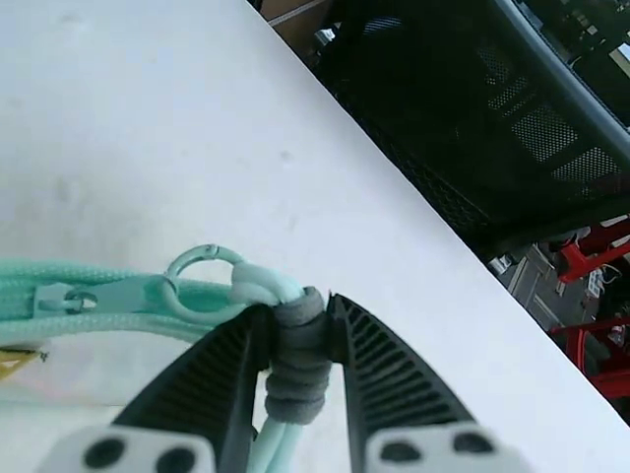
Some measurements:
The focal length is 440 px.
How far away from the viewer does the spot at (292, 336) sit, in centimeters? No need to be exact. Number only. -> 13
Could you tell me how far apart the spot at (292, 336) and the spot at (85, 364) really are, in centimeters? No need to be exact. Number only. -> 22
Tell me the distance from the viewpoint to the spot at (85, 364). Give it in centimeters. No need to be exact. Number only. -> 28
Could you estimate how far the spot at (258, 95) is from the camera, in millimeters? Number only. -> 456
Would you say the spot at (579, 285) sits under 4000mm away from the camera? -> Yes.
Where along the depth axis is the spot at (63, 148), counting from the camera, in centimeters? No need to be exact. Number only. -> 33
